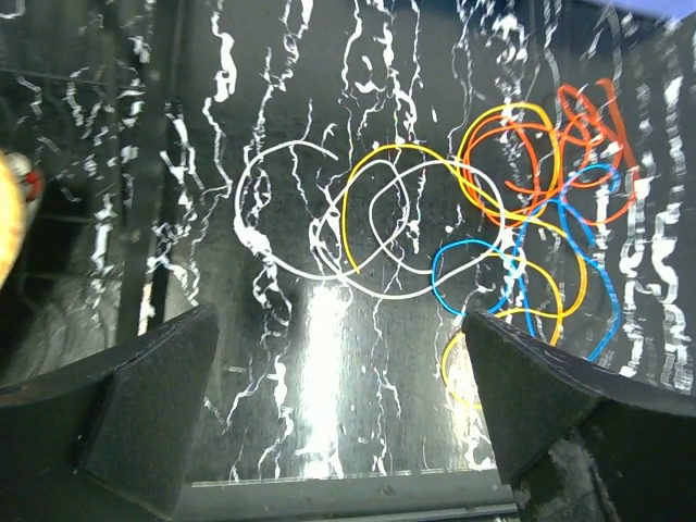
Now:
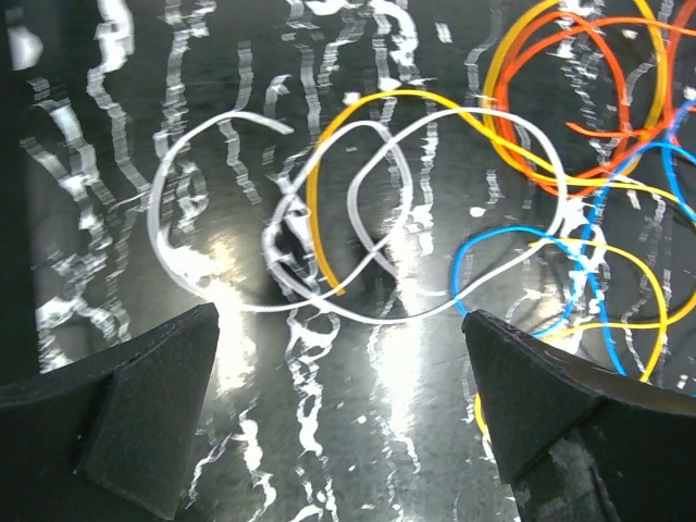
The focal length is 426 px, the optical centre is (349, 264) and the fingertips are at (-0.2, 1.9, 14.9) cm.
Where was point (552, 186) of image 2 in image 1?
[496, 217]
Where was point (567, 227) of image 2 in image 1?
[503, 246]
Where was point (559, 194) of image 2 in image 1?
[500, 222]
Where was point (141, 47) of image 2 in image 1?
[241, 90]
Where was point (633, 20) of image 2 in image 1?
[540, 127]
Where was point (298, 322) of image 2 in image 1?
[326, 290]
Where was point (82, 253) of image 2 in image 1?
[172, 222]
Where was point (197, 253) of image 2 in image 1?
[259, 233]
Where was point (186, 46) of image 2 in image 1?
[270, 95]
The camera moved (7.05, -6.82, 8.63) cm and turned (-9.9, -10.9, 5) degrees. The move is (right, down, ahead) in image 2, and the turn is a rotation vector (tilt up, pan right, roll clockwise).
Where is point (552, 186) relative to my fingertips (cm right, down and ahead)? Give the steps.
Same point in image 1: (496, 217)
Lens distortion: small
Corrected for the turn = (496, 217) rotated by (9.9, 10.9, -5) degrees = (594, 114)
Shift in y = 114 − 186 = -72 px
Pixels from centre = 114 − 264 = -150 px
Depth = (focal length × move down − pixels from centre × move ahead) ÷ shift = (426 × (-6.82) − (-150) × 8.63) ÷ (-72) = (-2905.32 − (-1294.5)) ÷ (-72) = -1610.82 ÷ (-72) = 22.4 cm
Right of the camera = (x − centre x) × depth ÷ focal length = (552 − 349) × 22.4 ÷ 426 = 10.7 cm
Down from the camera = (y − centre y) × depth ÷ focal length = (186 − 264) × 22.4 ÷ 426 = -4.1 cm
From the fingertips = (right, down, depth) − fingertips = (10.7, -4.1, 22.4) − (-0.2, 1.9, 14.9) = (10.9, -6.0, 7.5) cm
Would closing now pinch that exact spot? no
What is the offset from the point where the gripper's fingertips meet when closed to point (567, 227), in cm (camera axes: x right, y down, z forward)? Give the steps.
Same point in image 1: (503, 246)
Lens distortion: small
Corrected for the turn = (503, 246) rotated by (9.9, 10.9, -5) degrees = (603, 146)
Shift in y = 146 − 227 = -81 px
Pixels from centre = 146 − 264 = -118 px
Depth = (focal length × move down − pixels from centre × move ahead) ÷ shift = (426 × (-6.82) − (-118) × 8.63) ÷ (-81) = (-2905.32 − (-1018.34)) ÷ (-81) = -1886.98 ÷ (-81) = 23.3 cm
Right of the camera = (x − centre x) × depth ÷ focal length = (567 − 349) × 23.3 ÷ 426 = 11.9 cm
Down from the camera = (y − centre y) × depth ÷ focal length = (227 − 264) × 23.3 ÷ 426 = -2.0 cm
From the fingertips = (right, down, depth) − fingertips = (11.9, -2.0, 23.3) − (-0.2, 1.9, 14.9) = (12.1, -3.9, 8.4) cm
Would closing now pinch that exact spot? no
